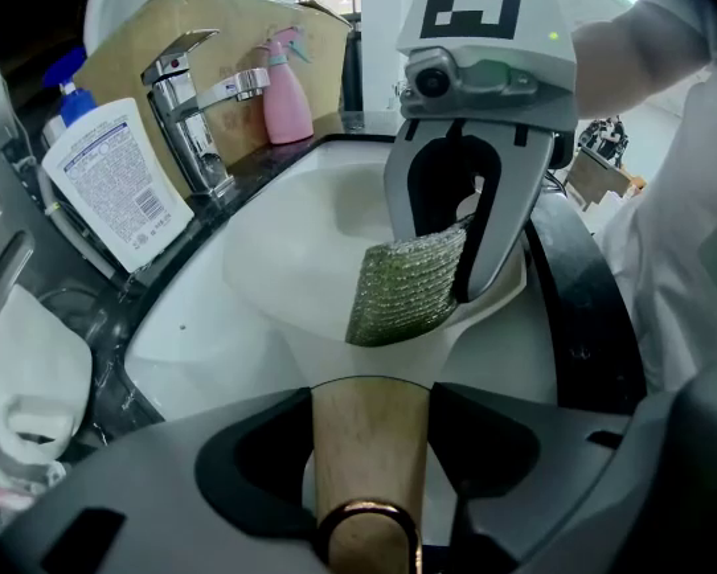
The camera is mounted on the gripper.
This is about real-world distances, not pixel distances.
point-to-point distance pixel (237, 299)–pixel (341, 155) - 290 mm.
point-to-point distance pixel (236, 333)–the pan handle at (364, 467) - 160 mm.
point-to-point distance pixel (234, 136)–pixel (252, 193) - 161 mm.
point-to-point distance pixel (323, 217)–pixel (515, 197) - 261 mm.
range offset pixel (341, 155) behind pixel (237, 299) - 133 mm.
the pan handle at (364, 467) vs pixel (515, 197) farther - Pixel (515, 197).
